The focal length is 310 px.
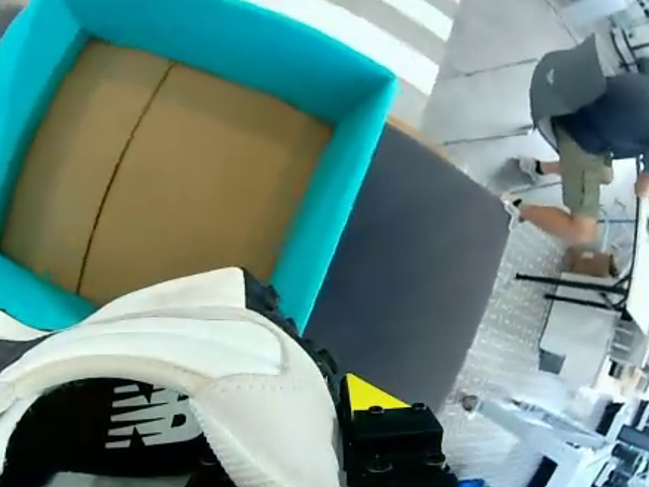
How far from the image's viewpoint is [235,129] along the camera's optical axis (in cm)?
31.0

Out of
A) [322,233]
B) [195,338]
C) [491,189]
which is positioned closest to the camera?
[195,338]

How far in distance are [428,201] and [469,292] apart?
0.150 metres

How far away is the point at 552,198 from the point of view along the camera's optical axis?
4.692 feet

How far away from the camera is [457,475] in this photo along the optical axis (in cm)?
143.1

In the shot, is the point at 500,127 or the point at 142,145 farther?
the point at 500,127

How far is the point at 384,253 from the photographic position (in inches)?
14.68

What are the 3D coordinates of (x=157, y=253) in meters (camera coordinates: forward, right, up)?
(0.292, -0.175, -0.008)

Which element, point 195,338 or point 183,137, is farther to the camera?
point 183,137

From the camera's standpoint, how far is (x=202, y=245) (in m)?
0.306

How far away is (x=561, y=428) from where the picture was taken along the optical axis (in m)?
1.056

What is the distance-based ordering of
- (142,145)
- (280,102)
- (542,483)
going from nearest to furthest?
1. (142,145)
2. (280,102)
3. (542,483)

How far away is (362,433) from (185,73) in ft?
1.204

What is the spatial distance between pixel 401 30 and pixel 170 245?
153.0cm

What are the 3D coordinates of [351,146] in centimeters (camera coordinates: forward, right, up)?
(24.1, 2.2, 7.8)

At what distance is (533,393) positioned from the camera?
5.208 feet

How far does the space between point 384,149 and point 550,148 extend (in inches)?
75.97

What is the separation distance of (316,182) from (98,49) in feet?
1.088

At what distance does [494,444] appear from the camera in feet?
4.954

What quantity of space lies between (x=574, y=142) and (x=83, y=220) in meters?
1.408

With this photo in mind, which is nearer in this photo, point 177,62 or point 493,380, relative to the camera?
point 177,62

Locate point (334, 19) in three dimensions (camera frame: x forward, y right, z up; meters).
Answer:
(1.151, 0.043, 1.023)

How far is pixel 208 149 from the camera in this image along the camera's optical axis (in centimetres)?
30.3
